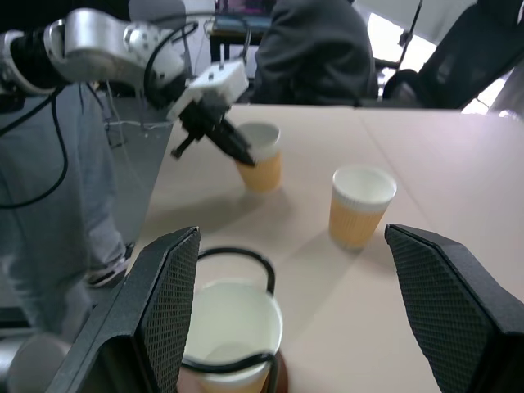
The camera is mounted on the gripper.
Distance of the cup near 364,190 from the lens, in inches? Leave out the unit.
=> 16
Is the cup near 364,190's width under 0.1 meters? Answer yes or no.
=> yes
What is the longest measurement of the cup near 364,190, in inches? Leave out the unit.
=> 4
